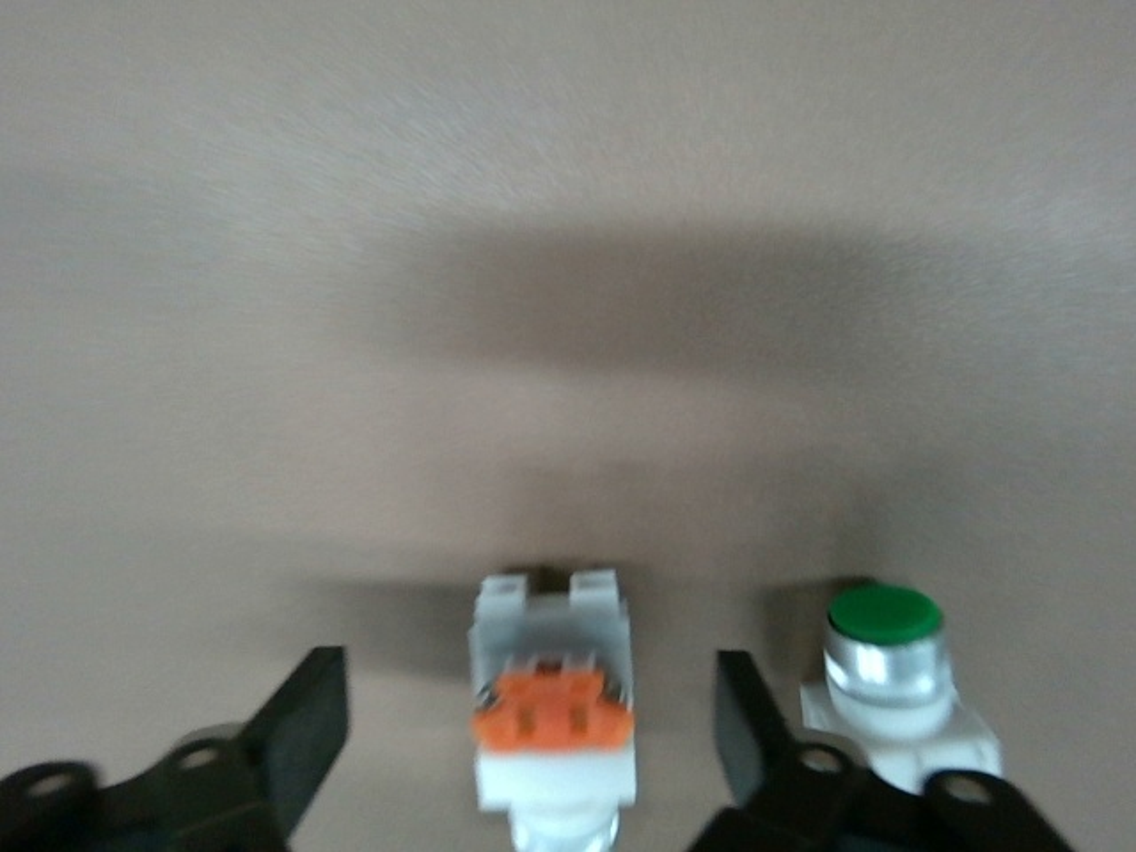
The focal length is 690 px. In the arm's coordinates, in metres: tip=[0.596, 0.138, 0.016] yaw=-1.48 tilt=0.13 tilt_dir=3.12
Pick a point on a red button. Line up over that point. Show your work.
Red button: at (551, 712)
Going straight down, the gripper lands at: (530, 693)
Offset right in the image: about 0.005 m
Offset up in the image: about 0.001 m
Image right, in the arm's axes = (cos(yaw), sin(yaw)) = (cos(-1.48), sin(-1.48)) = (0.091, -0.996)
Image up, in the arm's axes = (-sin(yaw), cos(yaw)) = (0.996, 0.091)
Move = offset right * image right + offset up * image up = 0.005 * (0.091, -0.996) + 0.001 * (0.996, 0.091) = (0.001, -0.005) m
New position = tip + move = (0.596, 0.138) + (0.001, -0.005) = (0.597, 0.133) m
Length of the move = sqrt(0.001^2 + (-0.005)^2) = 0.005 m
Lined up already (within 0.02 m)? 0.005 < 0.02, so yes
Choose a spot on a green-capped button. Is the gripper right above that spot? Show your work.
Green-capped button: at (886, 661)
Going straight down, the gripper lands at: (530, 693)
Offset right in the image: about 0.081 m
Offset up in the image: about 0.011 m
Image right, in the arm's axes = (cos(yaw), sin(yaw)) = (cos(-1.48), sin(-1.48)) = (0.091, -0.996)
Image up, in the arm's axes = (-sin(yaw), cos(yaw)) = (0.996, 0.091)
Move = offset right * image right + offset up * image up = 0.081 * (0.091, -0.996) + 0.011 * (0.996, 0.091) = (0.018, -0.080) m
New position = tip + move = (0.596, 0.138) + (0.018, -0.080) = (0.614, 0.058) m
Length of the move = sqrt(0.018^2 + (-0.080)^2) = 0.082 m
Lined up (within 0.02 m)? 0.082 >= 0.02, so no
